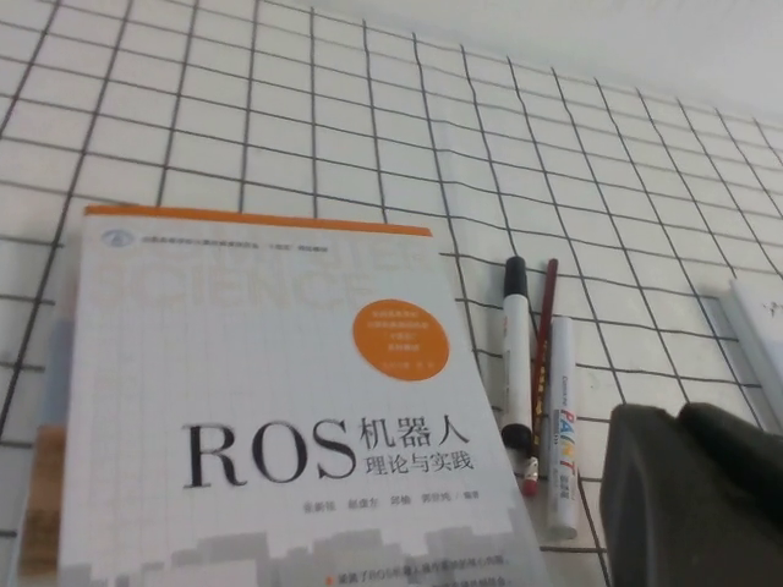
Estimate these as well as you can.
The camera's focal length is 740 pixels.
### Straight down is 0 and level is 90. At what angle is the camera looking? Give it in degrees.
46°

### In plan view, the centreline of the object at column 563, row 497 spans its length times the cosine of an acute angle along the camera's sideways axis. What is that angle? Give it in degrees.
81°

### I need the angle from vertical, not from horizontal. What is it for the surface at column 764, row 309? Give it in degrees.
89°

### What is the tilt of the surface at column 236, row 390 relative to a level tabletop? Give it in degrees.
1°

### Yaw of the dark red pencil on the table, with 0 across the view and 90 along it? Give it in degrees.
78°

